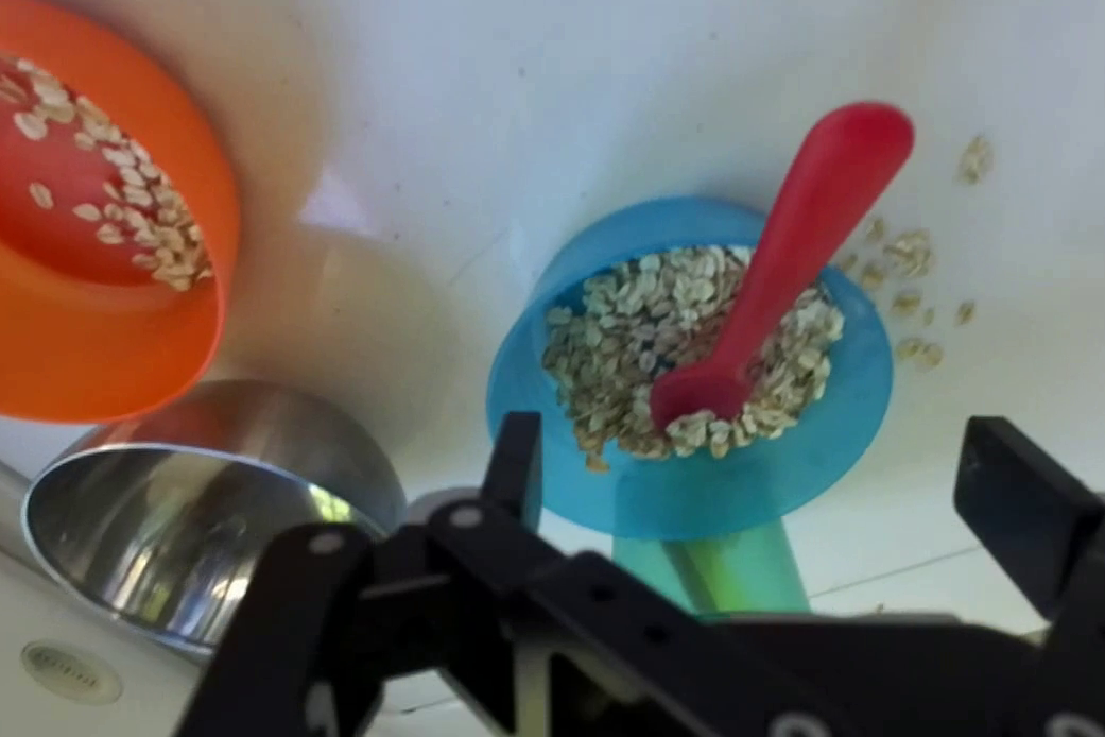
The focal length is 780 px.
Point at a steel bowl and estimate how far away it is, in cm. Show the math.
Location: (162, 501)
Opposite edges: (74, 593), (344, 414)
Apparent size = sqrt((344 - 74)^2 + (593 - 414)^2) = 324 px
Real size ≈ 11.1 cm
Distance = focal length * real size / apparent size = 780 * 11.1 / 324 = 26.7 cm
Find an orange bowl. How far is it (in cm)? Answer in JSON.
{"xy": [64, 340], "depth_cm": 24.2}
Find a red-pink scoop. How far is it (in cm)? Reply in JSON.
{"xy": [861, 140], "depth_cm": 15.1}
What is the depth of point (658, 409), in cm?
27.0
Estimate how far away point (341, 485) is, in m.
0.232
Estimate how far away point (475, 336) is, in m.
0.270
